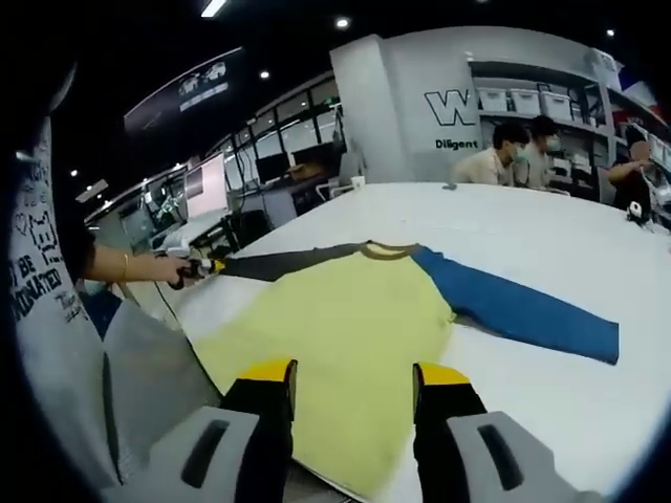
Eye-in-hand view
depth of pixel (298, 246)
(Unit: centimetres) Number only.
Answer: 62.8
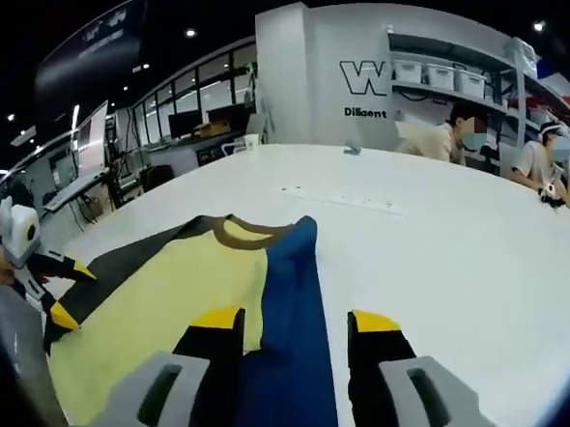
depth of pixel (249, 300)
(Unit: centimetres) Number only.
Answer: 19.8
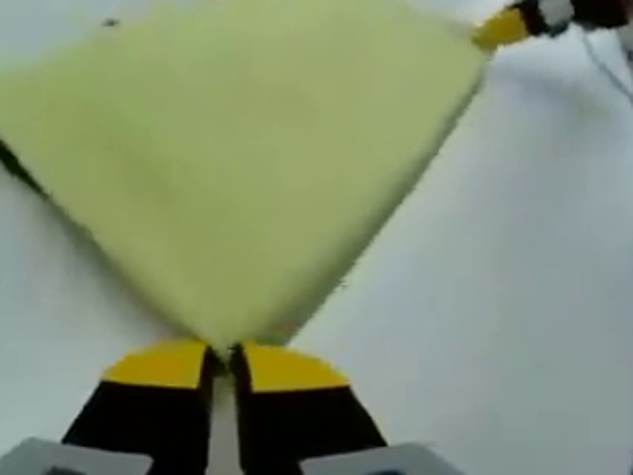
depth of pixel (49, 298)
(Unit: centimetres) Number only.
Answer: 13.7
